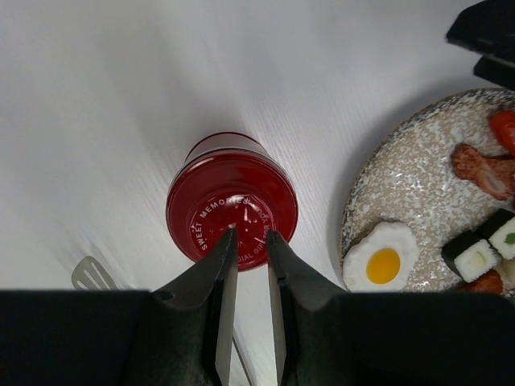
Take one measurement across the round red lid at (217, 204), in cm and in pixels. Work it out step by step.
True size ≈ 7.7 cm
Edges: (169, 194), (296, 221)
Apparent size = √((296 − 169)² + (221 − 194)²) = 130 px
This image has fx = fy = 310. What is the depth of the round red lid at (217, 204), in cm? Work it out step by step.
Depth = focal length × true size / apparent size = 310 × 7.7 / 130 = 18.4 cm
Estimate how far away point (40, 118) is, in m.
0.262
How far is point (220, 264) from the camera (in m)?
0.097
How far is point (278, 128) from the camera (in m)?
0.288
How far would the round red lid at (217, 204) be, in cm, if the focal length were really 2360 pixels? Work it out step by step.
Depth = focal length × true size / apparent size = 2360 × 7.7 / 130 = 139.8 cm
